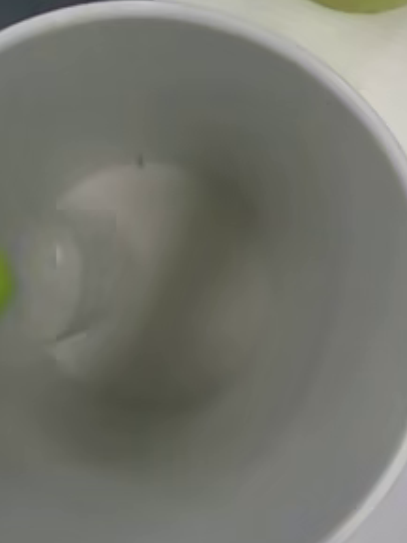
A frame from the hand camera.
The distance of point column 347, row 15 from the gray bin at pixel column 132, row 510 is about 13.5in.
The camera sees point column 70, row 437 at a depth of 15.0in.
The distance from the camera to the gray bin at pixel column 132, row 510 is 12.6in.
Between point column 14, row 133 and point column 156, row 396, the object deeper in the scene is point column 156, row 396.
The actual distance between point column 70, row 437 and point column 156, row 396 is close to 3.5in.
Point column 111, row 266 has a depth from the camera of 18.7in.
